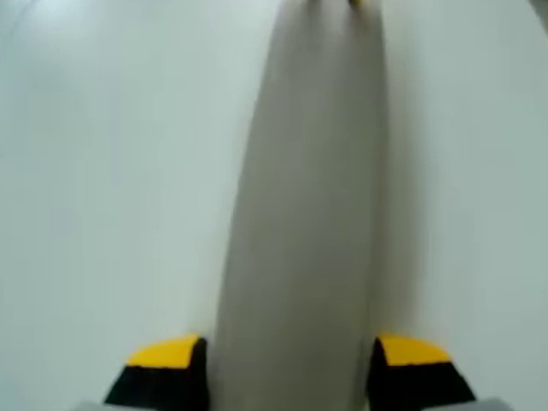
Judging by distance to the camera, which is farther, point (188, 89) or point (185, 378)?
point (188, 89)

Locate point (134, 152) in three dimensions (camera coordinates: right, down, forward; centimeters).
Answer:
(-7.3, -2.8, 14.6)

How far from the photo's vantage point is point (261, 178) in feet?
0.362

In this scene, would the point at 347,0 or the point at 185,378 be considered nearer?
the point at 185,378

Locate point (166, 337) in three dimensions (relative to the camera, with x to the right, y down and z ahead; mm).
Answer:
(-48, 58, 121)

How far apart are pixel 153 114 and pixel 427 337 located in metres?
0.176

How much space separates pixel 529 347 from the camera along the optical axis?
10.6 centimetres

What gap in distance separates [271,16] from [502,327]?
0.222 m

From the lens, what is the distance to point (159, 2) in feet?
0.593

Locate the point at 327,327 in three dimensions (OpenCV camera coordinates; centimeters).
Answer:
(1.7, 4.0, 9.3)

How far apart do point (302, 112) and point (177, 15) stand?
0.137m

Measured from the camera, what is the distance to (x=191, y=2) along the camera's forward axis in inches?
6.98

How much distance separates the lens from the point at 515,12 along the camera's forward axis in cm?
17.1

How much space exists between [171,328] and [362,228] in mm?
92

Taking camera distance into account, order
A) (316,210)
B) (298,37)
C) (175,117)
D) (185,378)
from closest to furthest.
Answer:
(185,378) → (316,210) → (298,37) → (175,117)

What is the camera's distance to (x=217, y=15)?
0.171 m

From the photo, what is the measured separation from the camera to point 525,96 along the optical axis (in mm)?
145

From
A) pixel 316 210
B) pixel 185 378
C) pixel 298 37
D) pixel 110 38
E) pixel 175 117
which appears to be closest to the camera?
pixel 185 378

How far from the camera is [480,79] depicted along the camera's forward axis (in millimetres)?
149

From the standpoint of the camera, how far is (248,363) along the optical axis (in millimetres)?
91

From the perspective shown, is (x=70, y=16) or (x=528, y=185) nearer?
(x=528, y=185)

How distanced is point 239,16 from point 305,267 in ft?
0.529

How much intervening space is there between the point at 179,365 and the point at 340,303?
0.055 m
